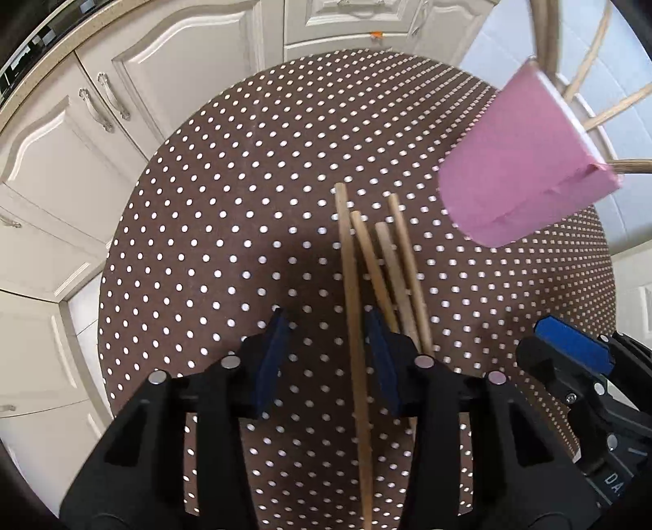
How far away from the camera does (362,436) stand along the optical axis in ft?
0.363

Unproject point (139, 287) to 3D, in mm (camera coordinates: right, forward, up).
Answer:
(-112, 119, -21)

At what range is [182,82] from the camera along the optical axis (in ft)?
1.199

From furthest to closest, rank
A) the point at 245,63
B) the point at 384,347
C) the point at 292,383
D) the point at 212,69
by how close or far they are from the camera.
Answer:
the point at 245,63 > the point at 212,69 > the point at 292,383 > the point at 384,347

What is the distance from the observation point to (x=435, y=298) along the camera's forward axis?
0.447ft

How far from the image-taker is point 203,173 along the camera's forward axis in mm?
140

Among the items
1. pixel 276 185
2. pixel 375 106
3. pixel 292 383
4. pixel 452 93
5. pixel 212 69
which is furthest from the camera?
pixel 212 69

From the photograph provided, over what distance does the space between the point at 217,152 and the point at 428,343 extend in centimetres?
17.5

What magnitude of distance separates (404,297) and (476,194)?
7.3 cm

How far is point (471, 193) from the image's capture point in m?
0.127

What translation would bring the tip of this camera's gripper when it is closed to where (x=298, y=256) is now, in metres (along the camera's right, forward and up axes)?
(-0.015, 0.003, 0.032)

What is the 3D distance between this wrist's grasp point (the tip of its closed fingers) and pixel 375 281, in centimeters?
3.2

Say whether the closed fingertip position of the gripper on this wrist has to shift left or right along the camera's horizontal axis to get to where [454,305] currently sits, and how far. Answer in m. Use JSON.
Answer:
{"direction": "right", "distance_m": 0.077}

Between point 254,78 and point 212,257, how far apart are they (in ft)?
0.504

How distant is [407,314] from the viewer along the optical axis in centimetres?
13.0

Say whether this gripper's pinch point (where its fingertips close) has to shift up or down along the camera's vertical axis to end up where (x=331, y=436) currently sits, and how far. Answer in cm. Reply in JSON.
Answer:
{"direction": "down", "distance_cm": 6.6}

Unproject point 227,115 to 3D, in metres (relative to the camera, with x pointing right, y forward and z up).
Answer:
(-0.073, 0.154, 0.100)

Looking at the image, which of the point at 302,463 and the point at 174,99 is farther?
the point at 174,99

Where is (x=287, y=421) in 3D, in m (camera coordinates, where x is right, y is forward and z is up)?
(-0.021, 0.111, -0.090)

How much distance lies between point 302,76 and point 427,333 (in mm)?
212

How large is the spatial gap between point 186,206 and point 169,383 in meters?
0.106

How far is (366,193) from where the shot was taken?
0.486 feet

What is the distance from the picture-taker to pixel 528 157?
0.264 feet

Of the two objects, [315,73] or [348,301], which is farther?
[315,73]

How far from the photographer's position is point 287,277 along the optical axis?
131 mm

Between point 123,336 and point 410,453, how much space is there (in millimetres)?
188
